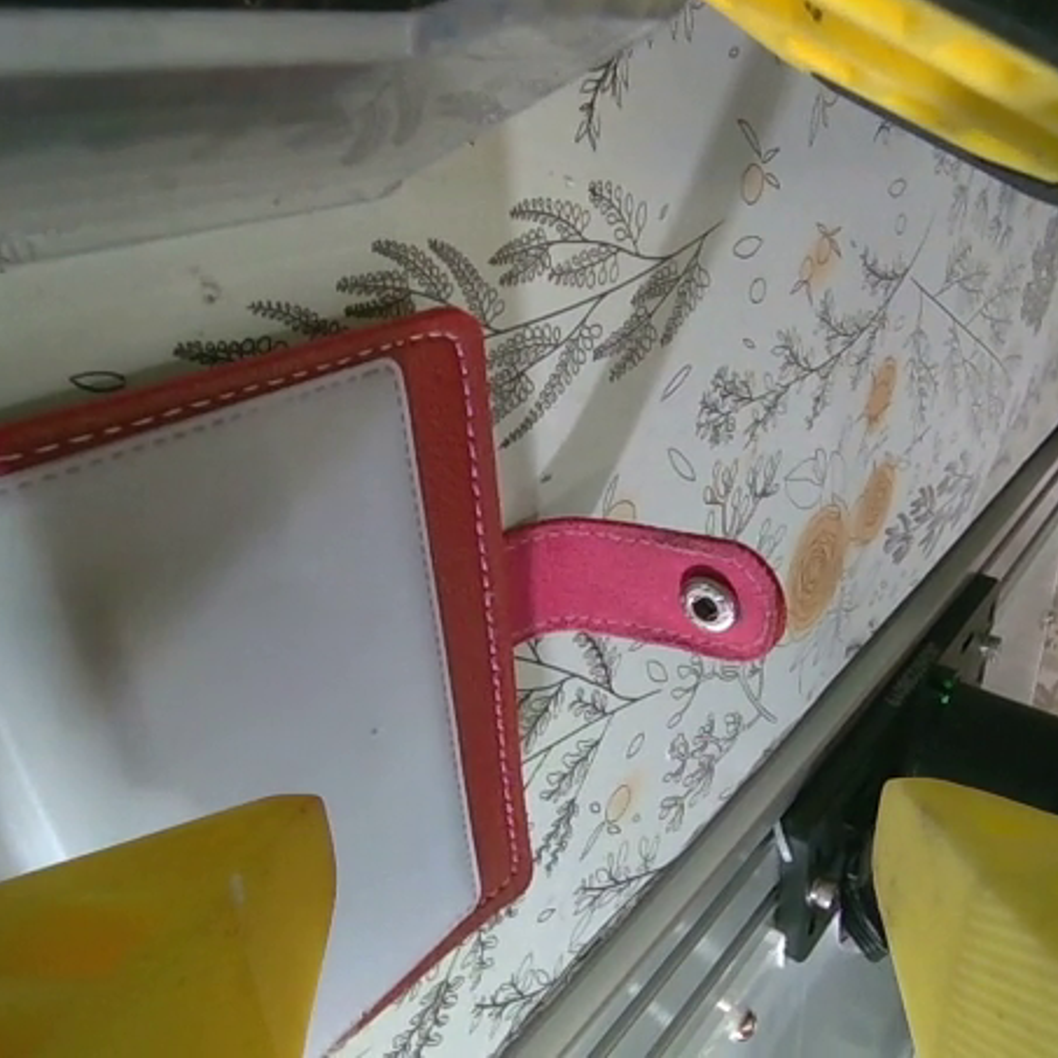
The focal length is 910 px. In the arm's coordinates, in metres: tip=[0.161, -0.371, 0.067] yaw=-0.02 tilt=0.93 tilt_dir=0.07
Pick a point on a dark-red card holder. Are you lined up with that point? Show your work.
Dark-red card holder: at (185, 615)
Spot straight below the gripper: (338, 696)
Gap right in the image ≈ -0.017 m
Gap up in the image ≈ 0.020 m
Image right, in the arm's axes = (cos(yaw), sin(yaw)) = (cos(-0.02), sin(-0.02)) = (1.000, -0.020)
Image up, in the arm's axes = (-sin(yaw), cos(yaw)) = (0.020, 1.000)
Move = gap right × image right + gap up × image up = -0.017 × (1.000, -0.020) + 0.020 × (0.020, 1.000) = (-0.017, 0.020) m
New position = tip + move = (0.161, -0.371) + (-0.017, 0.020) = (0.144, -0.351) m
Distance to move = √((-0.017)² + 0.020²) = 0.026 m
Lined up (within 0.02 m)? 0.026 ≥ 0.02, so no
